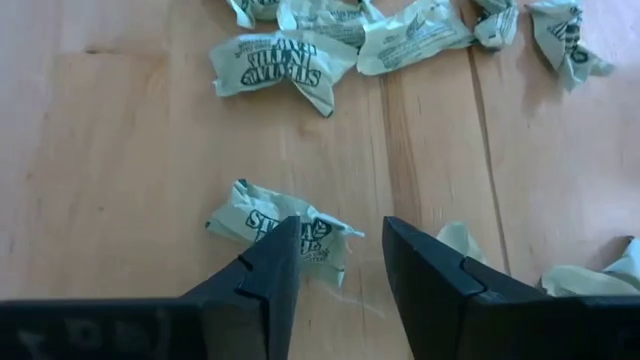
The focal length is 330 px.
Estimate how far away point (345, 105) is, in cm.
13.7
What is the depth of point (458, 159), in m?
0.137
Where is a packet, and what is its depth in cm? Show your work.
Location: (258, 59)
Edge pixels: (210, 53), (340, 77)
Size in the image = √((340 - 210)² + (77 - 53)²) = 132 px
Real size ≈ 5.3 cm
Depth = focal length × real size / size in the image = 330 × 5.3 / 132 = 13.2 cm
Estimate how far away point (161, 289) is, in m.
0.114
